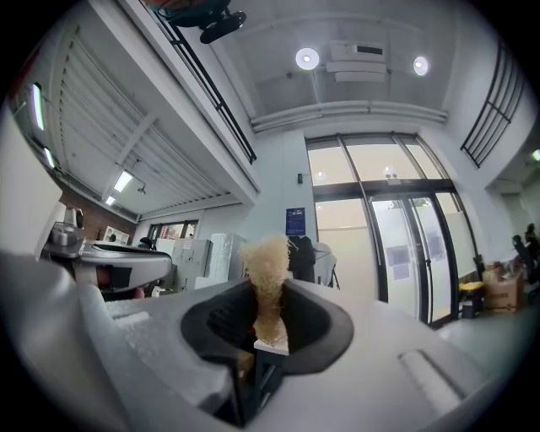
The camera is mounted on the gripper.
Prompt: what is distance of the point at 183,268 to the camera
Roughly is fine. Answer in a sentence.
Response: I'd estimate 1.7 metres.

Prompt: From where this photo was taken, how far away is the point at 375,256? Roughly is fine. Answer in a sentence.
Response: Its depth is about 1.6 metres.

Prompt: Report the depth value at the point at 283,197. Roughly is fine. Tell me briefly.
Response: Somewhere near 2.2 metres.

